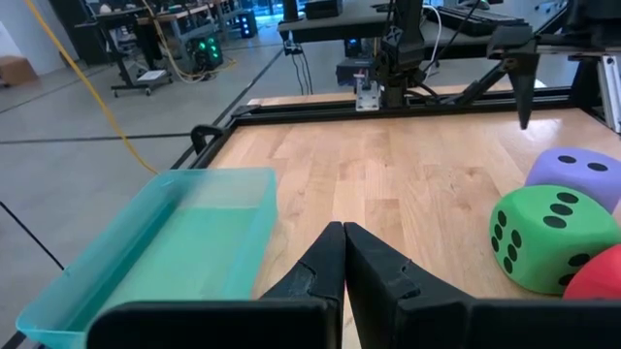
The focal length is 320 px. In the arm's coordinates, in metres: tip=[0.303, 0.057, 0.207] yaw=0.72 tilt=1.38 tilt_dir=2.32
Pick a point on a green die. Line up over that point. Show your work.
Green die: pixel (553, 228)
Where the gripper would land: below the picture
Gap right in the picture: about 0.183 m
Gap up in the picture: about 0.127 m
Picture right, in the arm's axes = (cos(yaw), sin(yaw)) = (cos(0.72), sin(0.72)) = (0.752, 0.659)
Picture up, in the arm's axes = (-sin(yaw), cos(yaw)) = (-0.659, 0.752)
Move = gap right * picture right + gap up * picture up = 0.183 * (0.752, 0.659) + 0.127 * (-0.659, 0.752) = (0.054, 0.216) m
New position = tip + move = (0.303, 0.057) + (0.054, 0.216) = (0.357, 0.273) m
Length of the move = sqrt(0.054^2 + 0.216^2) = 0.223 m
Lined up before the move (within 0.02 m)? 0.223 >= 0.02, so no
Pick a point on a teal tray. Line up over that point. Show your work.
Teal tray: pixel (178, 250)
Where the gripper would land: below the picture
Gap right in the picture: about -0.217 m
Gap up in the picture: about 0.221 m
Picture right, in the arm's axes = (cos(yaw), sin(yaw)) = (cos(0.72), sin(0.72)) = (0.752, 0.659)
Picture up, in the arm's axes = (-sin(yaw), cos(yaw)) = (-0.659, 0.752)
Move = gap right * picture right + gap up * picture up = -0.217 * (0.752, 0.659) + 0.221 * (-0.659, 0.752) = (-0.309, 0.023) m
New position = tip + move = (0.303, 0.057) + (-0.309, 0.023) = (-0.006, 0.080) m
Length of the move = sqrt((-0.309)^2 + 0.023^2) = 0.310 m
Lined up before the move (within 0.02 m)? 0.310 >= 0.02, so no
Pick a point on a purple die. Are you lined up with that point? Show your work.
Purple die: pixel (578, 169)
Where the gripper would land: below the picture
Gap right in the picture: about 0.258 m
Gap up in the picture: about 0.206 m
Picture right, in the arm's axes = (cos(yaw), sin(yaw)) = (cos(0.72), sin(0.72)) = (0.752, 0.659)
Picture up, in the arm's axes = (-sin(yaw), cos(yaw)) = (-0.659, 0.752)
Move = gap right * picture right + gap up * picture up = 0.258 * (0.752, 0.659) + 0.206 * (-0.659, 0.752) = (0.058, 0.325) m
New position = tip + move = (0.303, 0.057) + (0.058, 0.325) = (0.361, 0.382) m
Length of the move = sqrt(0.058^2 + 0.325^2) = 0.330 m
Lined up (within 0.02 m)? 0.330 >= 0.02, so no
